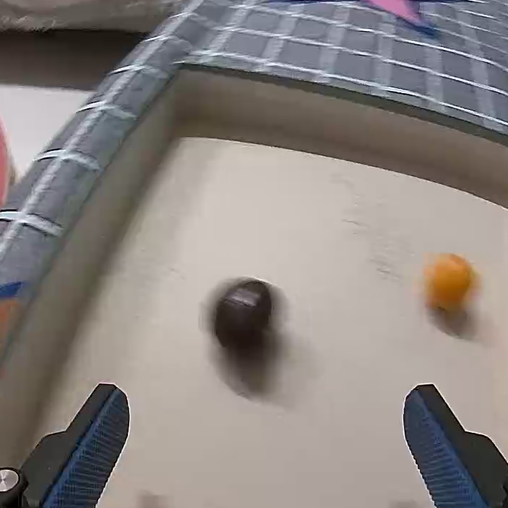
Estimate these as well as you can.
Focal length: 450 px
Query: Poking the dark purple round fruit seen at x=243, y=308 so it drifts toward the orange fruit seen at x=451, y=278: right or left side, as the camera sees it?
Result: Left.
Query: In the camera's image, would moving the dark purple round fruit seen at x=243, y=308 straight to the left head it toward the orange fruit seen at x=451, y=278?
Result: No.
